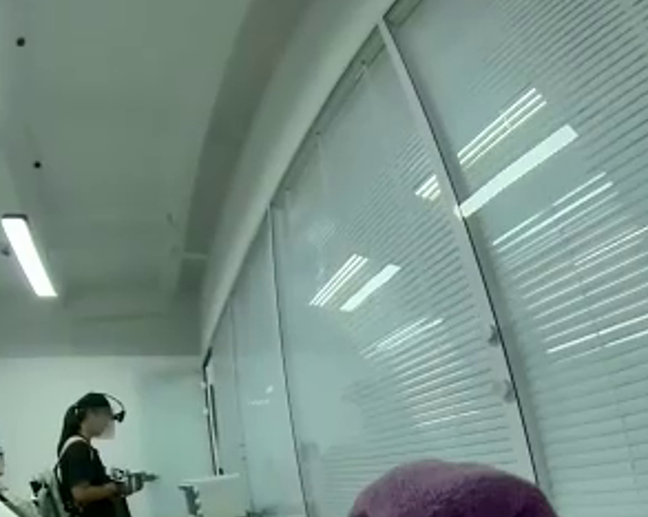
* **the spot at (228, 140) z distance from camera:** 2.98 m
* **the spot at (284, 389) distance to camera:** 1.48 m
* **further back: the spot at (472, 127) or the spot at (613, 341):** The spot at (472, 127)
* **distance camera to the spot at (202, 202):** 3.52 m
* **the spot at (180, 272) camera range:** 4.42 m
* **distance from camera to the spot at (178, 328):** 4.54 m
